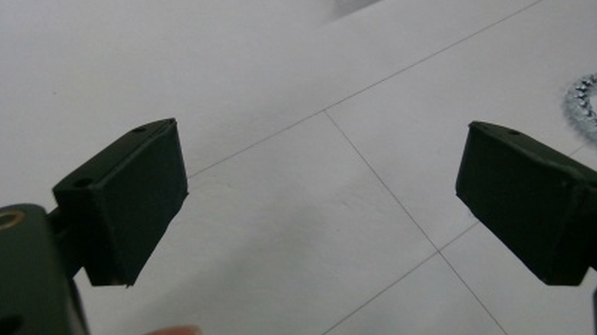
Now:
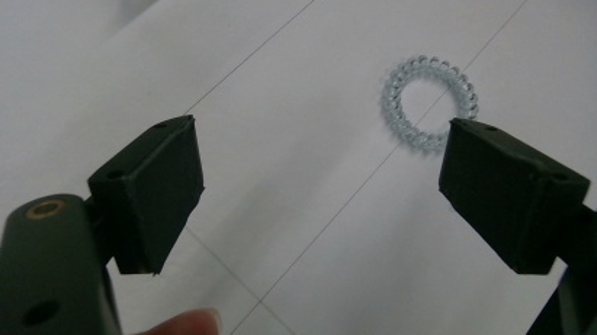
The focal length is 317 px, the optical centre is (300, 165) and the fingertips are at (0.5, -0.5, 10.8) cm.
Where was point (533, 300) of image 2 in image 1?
out of view
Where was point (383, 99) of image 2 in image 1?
[567, 103]
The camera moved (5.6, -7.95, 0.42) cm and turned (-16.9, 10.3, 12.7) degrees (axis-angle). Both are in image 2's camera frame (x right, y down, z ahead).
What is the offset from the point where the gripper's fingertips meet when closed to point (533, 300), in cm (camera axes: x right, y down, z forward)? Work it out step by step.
In image 1: out of view, so can't triangulate
Depth ~ 15.9 cm
Right of the camera ~ 11.8 cm
Down from the camera ~ 6.9 cm
Offset = (right, down, depth) - fingertips = (11.8, 6.9, 15.9) - (0.5, -0.5, 10.8) = (11.3, 7.4, 5.1) cm
Between the fingers? no
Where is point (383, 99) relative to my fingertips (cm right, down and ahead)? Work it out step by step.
In image 1: (567, 103)
Lens distortion: small
With the camera's turn undone = (567, 103) rotated by (16.9, -10.3, -12.7) degrees = (479, -42)
Shift in y = -42 - 99 = -141 px
Pixels from centre = -42 - 165 = -207 px
Depth = (focal length * move down - pixels from centre * move ahead) / shift = (317 * (-7.95) - (-207) * 0.42) / (-141) = (-2520.15 - (-86.94)) / (-141) = -2433.21 / (-141) = 17.3 cm
Right of the camera = (x - centre x) * depth / focal length = (383 - 300) * 17.3 / 317 = 4.5 cm
Down from the camera = (y - centre y) * depth / focal length = (99 - 165) * 17.3 / 317 = -3.6 cm
Offset = (right, down, depth) - fingertips = (4.5, -3.6, 17.3) - (0.5, -0.5, 10.8) = (4.0, -3.1, 6.5) cm
Between the fingers? no
